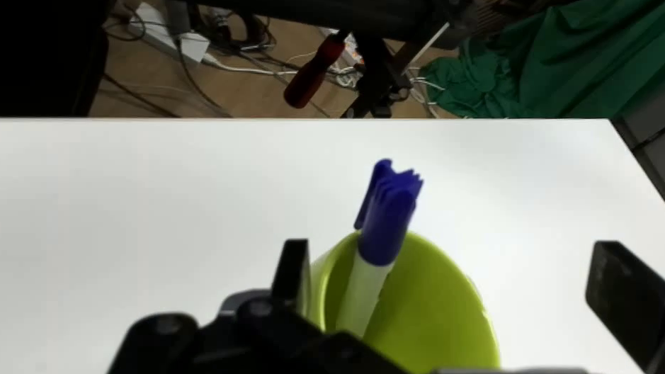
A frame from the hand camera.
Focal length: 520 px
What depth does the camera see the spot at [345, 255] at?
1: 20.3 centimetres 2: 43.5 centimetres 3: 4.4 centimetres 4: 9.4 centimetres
1
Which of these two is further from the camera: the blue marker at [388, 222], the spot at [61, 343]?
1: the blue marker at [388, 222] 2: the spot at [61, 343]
2
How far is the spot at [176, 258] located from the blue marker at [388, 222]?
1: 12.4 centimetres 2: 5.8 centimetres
1
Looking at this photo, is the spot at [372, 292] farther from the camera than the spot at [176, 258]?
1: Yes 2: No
2
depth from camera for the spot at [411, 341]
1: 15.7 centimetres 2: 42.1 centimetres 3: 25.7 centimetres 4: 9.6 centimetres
3
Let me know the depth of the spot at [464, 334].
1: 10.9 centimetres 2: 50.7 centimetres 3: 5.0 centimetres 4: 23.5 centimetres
4
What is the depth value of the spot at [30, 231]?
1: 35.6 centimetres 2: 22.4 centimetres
2
